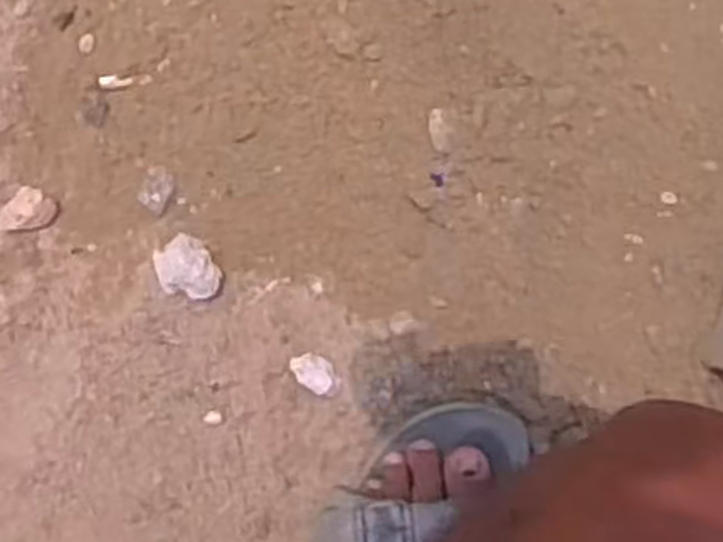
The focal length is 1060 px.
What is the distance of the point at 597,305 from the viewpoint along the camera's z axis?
0.635 meters

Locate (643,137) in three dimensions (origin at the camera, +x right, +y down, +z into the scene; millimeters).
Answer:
(168, -80, 631)

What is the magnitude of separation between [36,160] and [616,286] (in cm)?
35.3

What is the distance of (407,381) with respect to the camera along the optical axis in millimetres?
644

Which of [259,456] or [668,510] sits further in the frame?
[259,456]

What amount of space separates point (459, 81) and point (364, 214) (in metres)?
0.098

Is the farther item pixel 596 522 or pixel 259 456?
pixel 259 456

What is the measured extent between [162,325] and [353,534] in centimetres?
16.5

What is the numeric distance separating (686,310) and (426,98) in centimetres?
20.3

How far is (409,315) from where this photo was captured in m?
0.635

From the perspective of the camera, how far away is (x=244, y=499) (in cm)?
64.7

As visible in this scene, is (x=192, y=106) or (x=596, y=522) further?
(x=192, y=106)

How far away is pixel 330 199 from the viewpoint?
62.4 centimetres

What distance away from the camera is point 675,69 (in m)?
0.629

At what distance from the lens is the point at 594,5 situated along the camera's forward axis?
619 mm

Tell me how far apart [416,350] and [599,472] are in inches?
12.76

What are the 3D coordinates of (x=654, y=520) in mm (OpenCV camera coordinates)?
(80, 67, 296)

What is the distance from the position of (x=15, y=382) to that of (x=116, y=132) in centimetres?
16.0

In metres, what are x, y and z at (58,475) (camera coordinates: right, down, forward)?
(-0.181, 0.121, 0.639)

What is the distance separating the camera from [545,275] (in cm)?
62.8

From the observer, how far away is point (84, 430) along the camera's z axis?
25.05 inches
